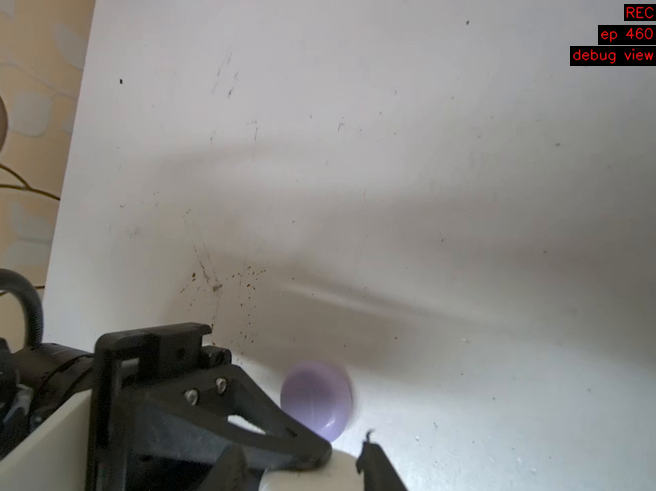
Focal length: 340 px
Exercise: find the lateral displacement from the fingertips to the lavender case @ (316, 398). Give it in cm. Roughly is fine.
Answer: The side-to-side move that centers the gripper on the lavender case @ (316, 398) is 1 centimetre to the right.
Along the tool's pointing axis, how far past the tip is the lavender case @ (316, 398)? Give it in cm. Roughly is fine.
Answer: Only counting the approach direction, the lavender case @ (316, 398) is forward of the fingertip plane by 9 centimetres.
